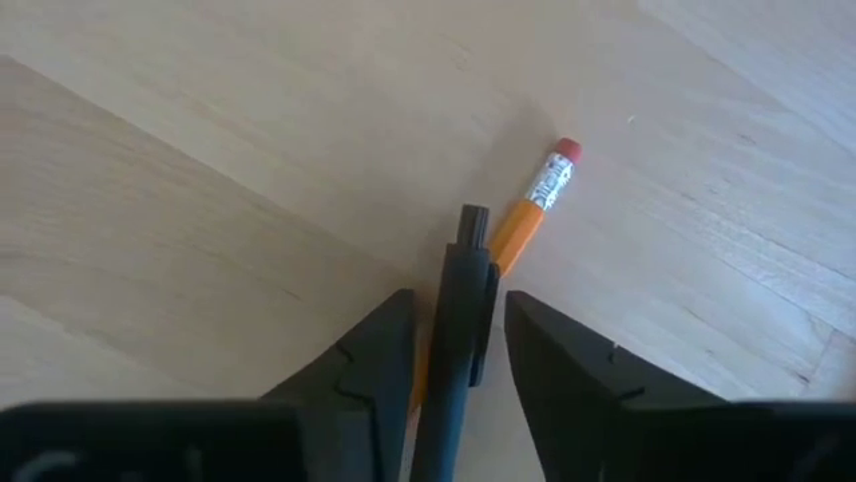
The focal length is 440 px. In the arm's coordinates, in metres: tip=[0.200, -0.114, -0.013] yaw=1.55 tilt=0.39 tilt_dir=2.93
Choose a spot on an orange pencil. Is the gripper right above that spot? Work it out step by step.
Orange pencil: at (518, 228)
Where the gripper would land: (468, 312)
Gap right in the picture: about 0.014 m
Gap up in the picture: about 0.022 m
Picture right, in the arm's axes = (cos(yaw), sin(yaw)) = (cos(1.55), sin(1.55)) = (0.021, 1.000)
Picture up, in the arm's axes = (-sin(yaw), cos(yaw)) = (-1.000, 0.021)
Move = gap right * picture right + gap up * picture up = 0.014 * (0.021, 1.000) + 0.022 * (-1.000, 0.021) = (-0.022, 0.014) m
Target = tip + move = (0.200, -0.114) + (-0.022, 0.014) = (0.178, -0.100) m
Length of the move = sqrt((-0.022)^2 + 0.014^2) = 0.026 m
Lined up (within 0.02 m)? 0.026 >= 0.02, so no
